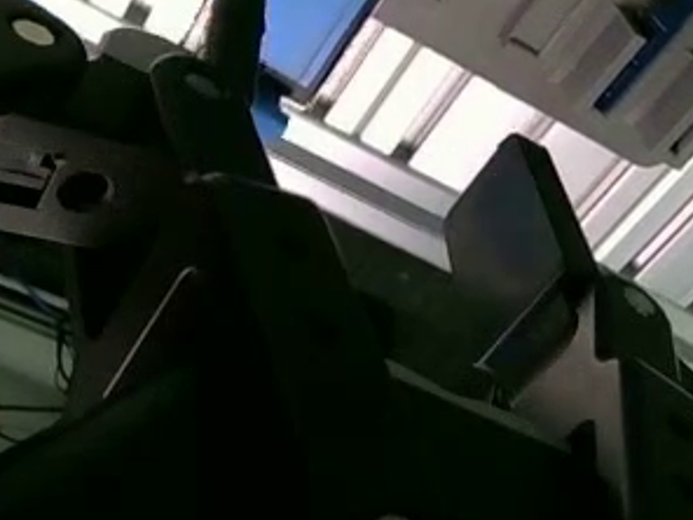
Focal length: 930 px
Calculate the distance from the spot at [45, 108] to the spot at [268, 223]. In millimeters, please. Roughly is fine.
~33 mm
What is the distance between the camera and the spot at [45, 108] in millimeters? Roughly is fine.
~104 mm
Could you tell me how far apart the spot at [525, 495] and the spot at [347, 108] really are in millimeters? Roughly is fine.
~289 mm
